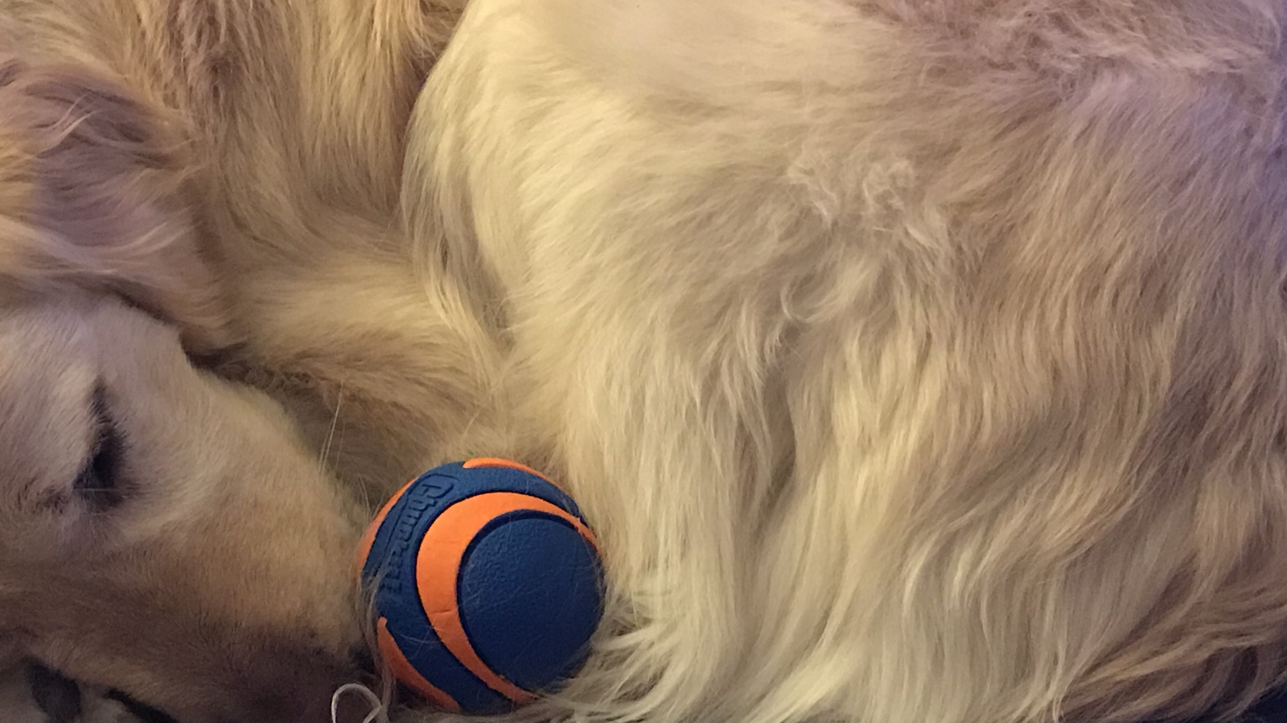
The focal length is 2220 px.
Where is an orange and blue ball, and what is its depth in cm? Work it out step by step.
Pixel: (480, 586)
Endpoints: (461, 461), (500, 710)
Apparent size = √((500 − 461)² + (710 − 461)²) = 252 px
Physical size ≈ 6.7 cm
Depth = focal length × physical size / apparent size = 2220 × 6.7 / 252 = 59.0 cm
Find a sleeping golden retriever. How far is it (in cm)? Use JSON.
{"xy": [490, 212], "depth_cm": 64.3}
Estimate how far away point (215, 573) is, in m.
0.585
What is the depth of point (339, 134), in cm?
66.8
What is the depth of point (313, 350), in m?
0.651
